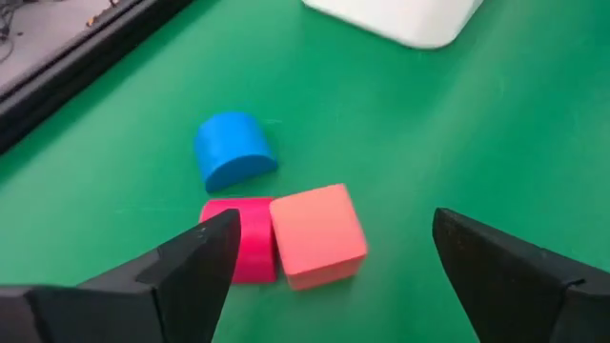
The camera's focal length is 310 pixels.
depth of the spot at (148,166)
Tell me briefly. 6.4 in from the camera.
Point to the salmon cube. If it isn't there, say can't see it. (316,233)
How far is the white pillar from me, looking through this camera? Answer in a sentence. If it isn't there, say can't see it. can't see it
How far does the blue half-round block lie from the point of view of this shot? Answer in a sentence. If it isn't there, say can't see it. It's roughly 5.6 in from the lens.
